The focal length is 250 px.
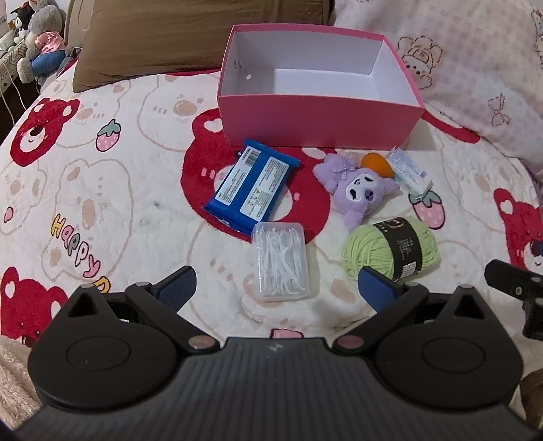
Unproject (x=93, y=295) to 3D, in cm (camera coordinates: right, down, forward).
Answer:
(-6.7, 3.2, 7.2)

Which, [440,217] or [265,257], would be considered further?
[440,217]

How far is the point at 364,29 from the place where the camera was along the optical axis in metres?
0.364

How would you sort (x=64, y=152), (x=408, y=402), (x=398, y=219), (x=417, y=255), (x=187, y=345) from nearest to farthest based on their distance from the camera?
(x=408, y=402) < (x=187, y=345) < (x=417, y=255) < (x=398, y=219) < (x=64, y=152)

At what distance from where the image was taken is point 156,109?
0.418m

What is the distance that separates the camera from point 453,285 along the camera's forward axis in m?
0.279

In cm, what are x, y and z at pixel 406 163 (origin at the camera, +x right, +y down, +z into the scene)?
(20.2, -7.2, 34.8)

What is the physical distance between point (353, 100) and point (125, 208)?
0.345m

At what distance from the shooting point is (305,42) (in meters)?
0.385

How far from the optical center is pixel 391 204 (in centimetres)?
34.1

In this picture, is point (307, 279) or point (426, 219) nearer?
point (307, 279)

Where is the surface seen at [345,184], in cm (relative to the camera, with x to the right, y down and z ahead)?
(9.2, -3.3, 32.0)

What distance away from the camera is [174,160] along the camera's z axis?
14.38 inches

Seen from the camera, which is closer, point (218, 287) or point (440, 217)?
point (218, 287)

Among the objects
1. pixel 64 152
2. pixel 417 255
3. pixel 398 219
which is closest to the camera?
pixel 417 255

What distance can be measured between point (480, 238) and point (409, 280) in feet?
0.552

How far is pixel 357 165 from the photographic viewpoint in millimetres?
367

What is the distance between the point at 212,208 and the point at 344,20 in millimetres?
429

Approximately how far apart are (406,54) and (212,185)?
0.433 meters

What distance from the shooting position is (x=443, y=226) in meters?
0.322

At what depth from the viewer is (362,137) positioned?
351 millimetres

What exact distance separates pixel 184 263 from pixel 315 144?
0.250 metres

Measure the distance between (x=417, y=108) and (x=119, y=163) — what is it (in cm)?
46.5
